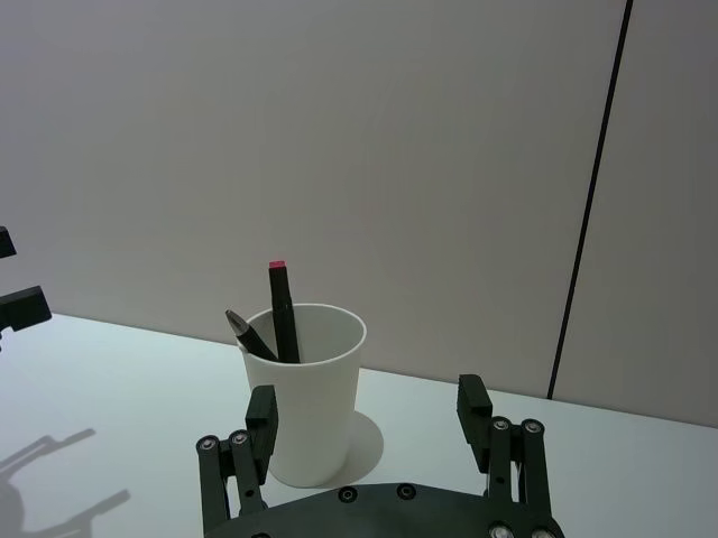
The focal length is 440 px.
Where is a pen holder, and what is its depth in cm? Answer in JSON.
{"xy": [315, 389], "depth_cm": 27.8}
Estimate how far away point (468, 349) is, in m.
0.42
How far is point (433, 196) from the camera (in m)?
0.39
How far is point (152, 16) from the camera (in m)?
0.41
